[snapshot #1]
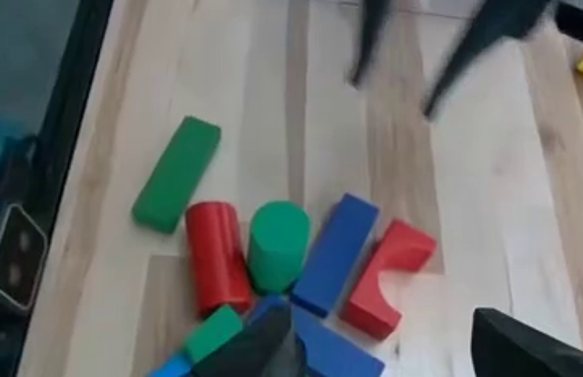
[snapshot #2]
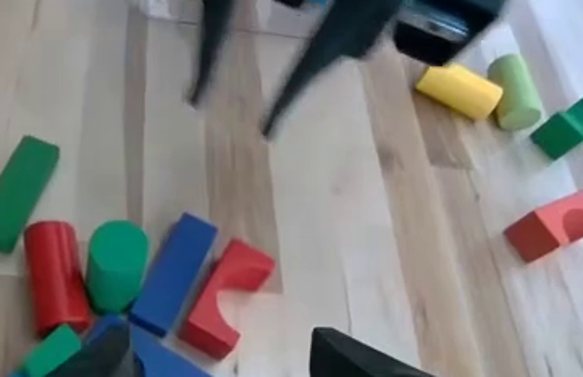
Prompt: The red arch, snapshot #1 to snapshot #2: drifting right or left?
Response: Left.

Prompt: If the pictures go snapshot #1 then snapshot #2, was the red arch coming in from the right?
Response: Yes.

